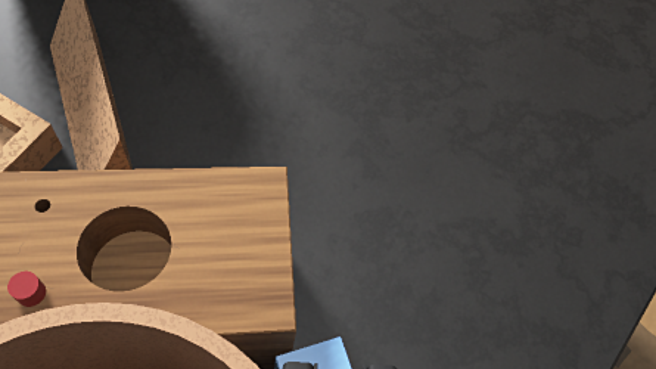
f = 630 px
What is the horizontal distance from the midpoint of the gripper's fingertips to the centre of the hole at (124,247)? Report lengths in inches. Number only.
3.5
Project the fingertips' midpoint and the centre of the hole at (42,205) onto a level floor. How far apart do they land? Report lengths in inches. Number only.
4.8
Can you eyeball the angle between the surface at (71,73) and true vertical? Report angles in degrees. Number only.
27
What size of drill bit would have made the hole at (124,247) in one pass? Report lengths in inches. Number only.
1.3
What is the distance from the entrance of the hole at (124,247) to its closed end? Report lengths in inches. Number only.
0.9
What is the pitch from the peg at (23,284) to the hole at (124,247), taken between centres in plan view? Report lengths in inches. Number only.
1.3
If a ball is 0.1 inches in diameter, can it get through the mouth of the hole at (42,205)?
yes
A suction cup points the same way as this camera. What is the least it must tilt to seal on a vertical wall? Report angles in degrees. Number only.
61
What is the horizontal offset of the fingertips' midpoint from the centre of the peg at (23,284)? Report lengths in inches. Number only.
4.0
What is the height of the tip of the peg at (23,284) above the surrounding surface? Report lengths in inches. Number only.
0.3
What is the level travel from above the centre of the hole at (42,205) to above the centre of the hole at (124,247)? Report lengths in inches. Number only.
1.3
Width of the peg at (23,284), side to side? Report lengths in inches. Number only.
0.4
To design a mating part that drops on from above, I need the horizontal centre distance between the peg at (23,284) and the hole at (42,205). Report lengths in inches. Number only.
1.3
